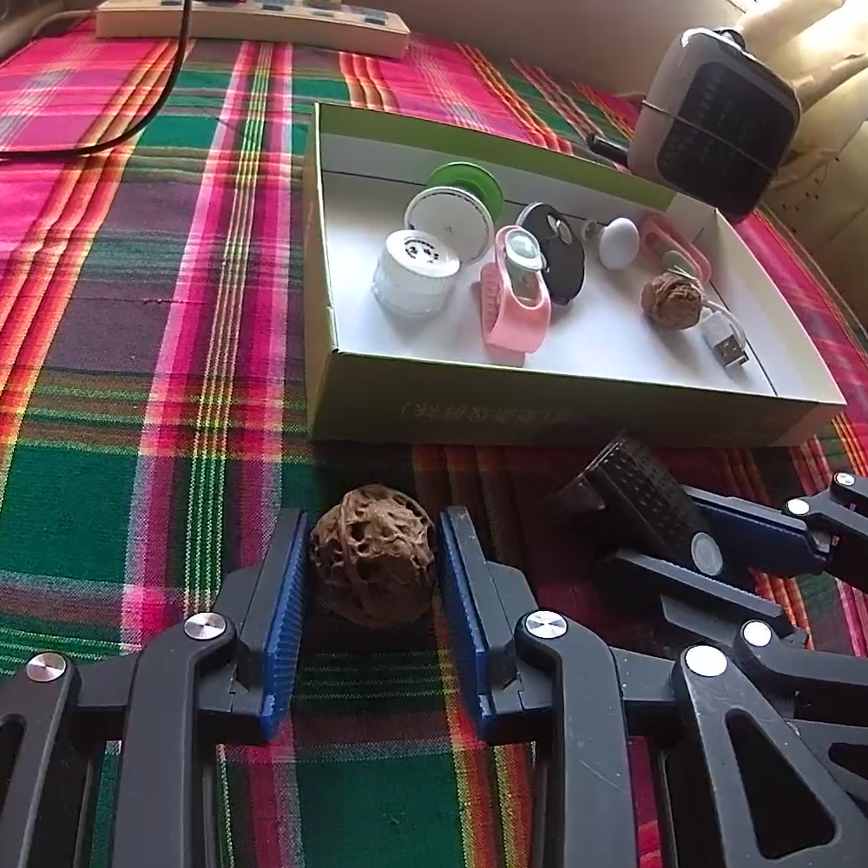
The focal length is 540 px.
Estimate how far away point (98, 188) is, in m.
0.19
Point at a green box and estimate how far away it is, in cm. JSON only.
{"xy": [383, 378], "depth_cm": 12.1}
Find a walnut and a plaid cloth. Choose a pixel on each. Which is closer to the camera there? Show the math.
Walnut: at (373, 547), depth ≈ 10.2 cm
Plaid cloth: at (16, 421), depth ≈ 12.5 cm
Compare the depths: 10.2 < 12.5
Closer to the camera: walnut
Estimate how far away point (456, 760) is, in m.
0.10
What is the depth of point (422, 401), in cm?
12.9
